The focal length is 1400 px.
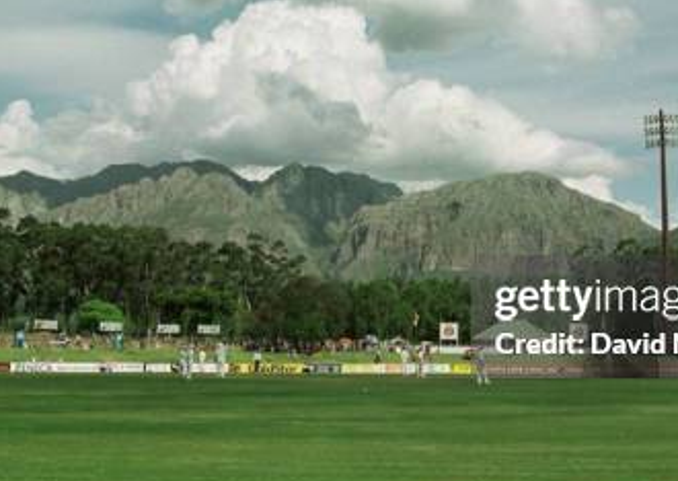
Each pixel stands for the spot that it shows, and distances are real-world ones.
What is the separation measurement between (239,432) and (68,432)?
3515 millimetres

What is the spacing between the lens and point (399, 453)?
79.5 feet

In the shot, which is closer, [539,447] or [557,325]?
[539,447]

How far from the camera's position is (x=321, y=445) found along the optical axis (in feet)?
85.0

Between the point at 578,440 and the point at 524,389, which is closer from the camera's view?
the point at 578,440

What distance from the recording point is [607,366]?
68.5 meters

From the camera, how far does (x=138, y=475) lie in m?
20.6

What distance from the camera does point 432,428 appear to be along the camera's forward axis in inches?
1209

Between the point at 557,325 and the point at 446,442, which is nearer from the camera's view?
the point at 446,442

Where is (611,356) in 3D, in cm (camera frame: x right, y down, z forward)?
(1311, 558, 6753)

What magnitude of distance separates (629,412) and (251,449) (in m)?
15.0

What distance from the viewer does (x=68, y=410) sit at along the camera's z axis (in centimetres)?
3868

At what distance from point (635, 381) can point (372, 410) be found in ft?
90.6

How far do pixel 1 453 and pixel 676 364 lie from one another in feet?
164

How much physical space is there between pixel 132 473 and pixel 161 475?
1.62ft

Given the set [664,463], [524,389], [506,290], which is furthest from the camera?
[506,290]

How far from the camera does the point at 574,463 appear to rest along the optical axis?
22.2 metres

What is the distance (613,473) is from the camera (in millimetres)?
20671

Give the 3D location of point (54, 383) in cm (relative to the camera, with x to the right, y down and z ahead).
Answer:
(-1311, 656, 6505)

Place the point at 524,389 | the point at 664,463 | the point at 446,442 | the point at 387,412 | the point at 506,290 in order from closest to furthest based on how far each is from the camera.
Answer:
the point at 664,463 → the point at 446,442 → the point at 387,412 → the point at 524,389 → the point at 506,290

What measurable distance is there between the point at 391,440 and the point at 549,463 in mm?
5275

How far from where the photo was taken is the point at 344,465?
21.9 m

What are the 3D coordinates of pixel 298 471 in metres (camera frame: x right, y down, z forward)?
(-0.60, 3.44, 21.09)
